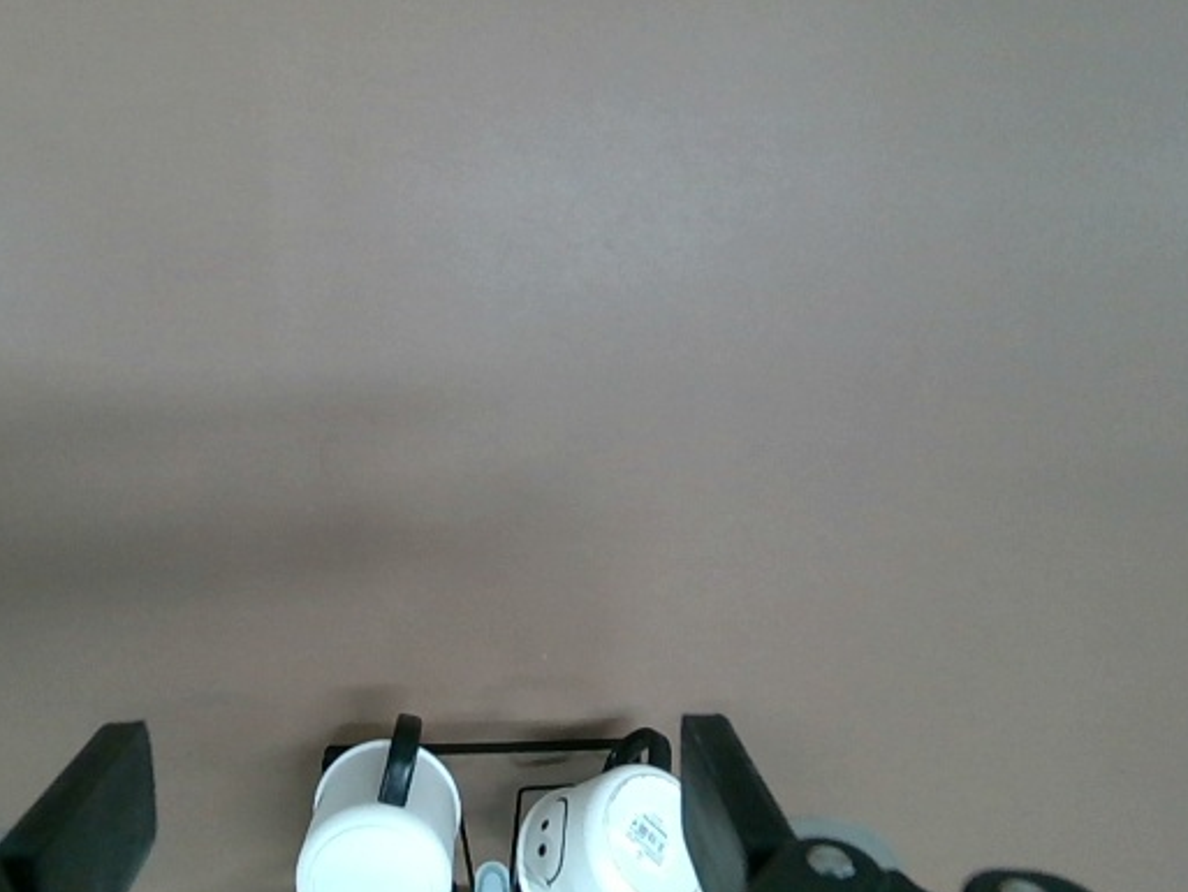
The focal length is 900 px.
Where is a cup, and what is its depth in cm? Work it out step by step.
Location: (387, 807)
Endpoints: (311, 827), (453, 845)
Span in the image = √((453 − 311)² + (845 − 827)²) = 143 px
Real span ≈ 8.1 cm
Distance from the camera = focal length × real span ÷ span in the image = 900 × 8.1 ÷ 143 = 51.0 cm
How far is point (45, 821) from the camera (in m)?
0.117
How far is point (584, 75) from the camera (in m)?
0.575
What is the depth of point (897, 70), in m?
0.577
